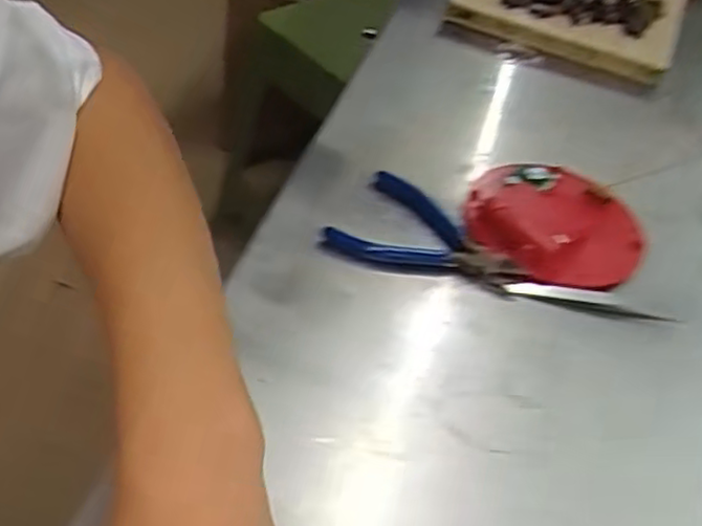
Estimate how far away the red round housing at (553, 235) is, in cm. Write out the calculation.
Endpoints: (475, 180), (632, 275)
True span ≈ 12.6 cm
Span in pixels = √((632 − 475)² + (275 − 180)²) = 184 px
Focal length ≈ 720 px
Distance = focal length × true span / span in pixels = 720 × 12.6 / 184 = 49.3 cm
